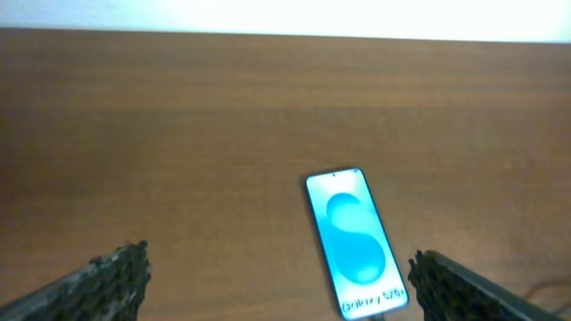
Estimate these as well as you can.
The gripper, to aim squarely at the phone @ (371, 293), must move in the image down.
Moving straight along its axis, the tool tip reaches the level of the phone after 14 cm.
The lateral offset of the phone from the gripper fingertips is 9 cm to the right.
